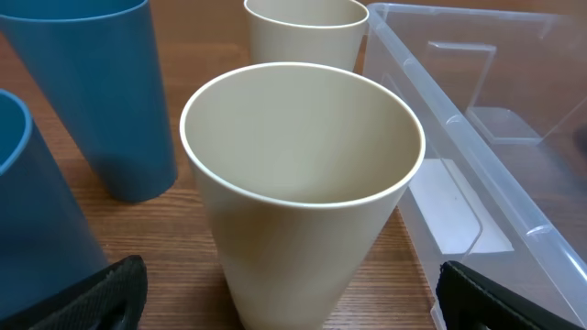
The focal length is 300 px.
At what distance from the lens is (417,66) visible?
0.230 m

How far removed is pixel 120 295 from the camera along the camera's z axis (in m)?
0.081

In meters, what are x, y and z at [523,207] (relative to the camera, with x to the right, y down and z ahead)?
(0.101, 0.018, 0.131)

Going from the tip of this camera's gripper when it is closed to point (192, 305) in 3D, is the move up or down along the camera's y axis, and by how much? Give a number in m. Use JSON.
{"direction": "down", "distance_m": 0.068}

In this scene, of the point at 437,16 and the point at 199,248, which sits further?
the point at 437,16

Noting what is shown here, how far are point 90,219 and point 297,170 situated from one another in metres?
0.205

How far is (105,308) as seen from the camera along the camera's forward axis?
0.075 metres

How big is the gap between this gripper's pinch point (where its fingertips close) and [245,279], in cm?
4.2

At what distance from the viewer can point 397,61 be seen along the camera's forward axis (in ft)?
0.800

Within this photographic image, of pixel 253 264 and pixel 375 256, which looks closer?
pixel 253 264

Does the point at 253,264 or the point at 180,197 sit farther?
the point at 180,197

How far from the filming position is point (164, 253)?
243 mm

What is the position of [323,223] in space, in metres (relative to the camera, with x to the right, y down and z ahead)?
(0.008, 0.017, 0.088)

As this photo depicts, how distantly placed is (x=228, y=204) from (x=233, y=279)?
65mm

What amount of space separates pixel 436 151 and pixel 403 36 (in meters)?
0.214

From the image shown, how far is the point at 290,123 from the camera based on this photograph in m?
0.157

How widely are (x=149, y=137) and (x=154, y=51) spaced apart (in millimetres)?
68

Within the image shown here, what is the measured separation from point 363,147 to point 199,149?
7.9 cm

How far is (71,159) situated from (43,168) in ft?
0.828

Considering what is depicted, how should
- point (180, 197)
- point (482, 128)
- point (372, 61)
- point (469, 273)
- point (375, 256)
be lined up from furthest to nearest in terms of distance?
point (482, 128), point (372, 61), point (180, 197), point (375, 256), point (469, 273)

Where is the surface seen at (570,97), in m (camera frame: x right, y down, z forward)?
(0.342, -0.085, 0.367)

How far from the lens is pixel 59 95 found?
196 mm

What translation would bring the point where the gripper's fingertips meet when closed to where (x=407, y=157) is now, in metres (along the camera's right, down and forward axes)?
(0.045, -0.037, 0.021)

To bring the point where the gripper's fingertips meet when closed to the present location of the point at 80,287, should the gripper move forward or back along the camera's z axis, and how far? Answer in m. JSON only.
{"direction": "back", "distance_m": 0.025}

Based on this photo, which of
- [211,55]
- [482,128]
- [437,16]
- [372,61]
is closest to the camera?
[372,61]

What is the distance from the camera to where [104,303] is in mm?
75

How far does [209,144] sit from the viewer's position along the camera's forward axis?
0.131 meters
